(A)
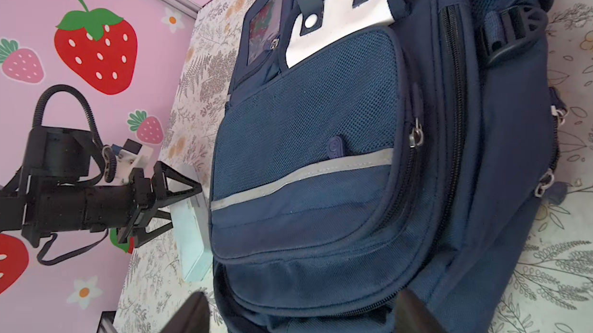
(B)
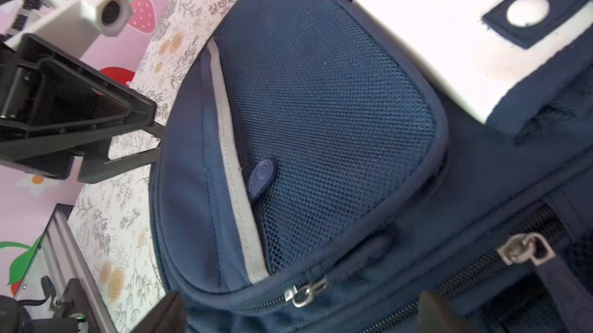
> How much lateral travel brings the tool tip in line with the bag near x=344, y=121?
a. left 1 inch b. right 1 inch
b.
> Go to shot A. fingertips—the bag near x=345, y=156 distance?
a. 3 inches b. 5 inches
b.
